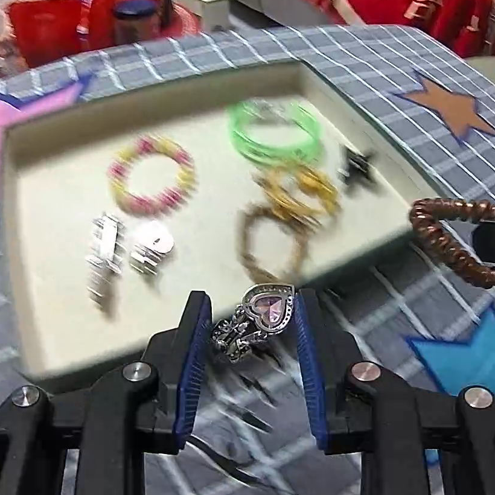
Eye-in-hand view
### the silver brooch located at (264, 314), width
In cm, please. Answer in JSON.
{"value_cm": 1.5}

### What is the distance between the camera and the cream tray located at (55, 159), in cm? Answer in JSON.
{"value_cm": 27.5}

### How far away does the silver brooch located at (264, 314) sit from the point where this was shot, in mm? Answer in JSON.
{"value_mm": 122}

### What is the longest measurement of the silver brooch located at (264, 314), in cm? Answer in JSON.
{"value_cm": 3.3}

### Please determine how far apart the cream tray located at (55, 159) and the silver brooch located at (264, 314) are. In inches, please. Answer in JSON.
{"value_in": 9.3}

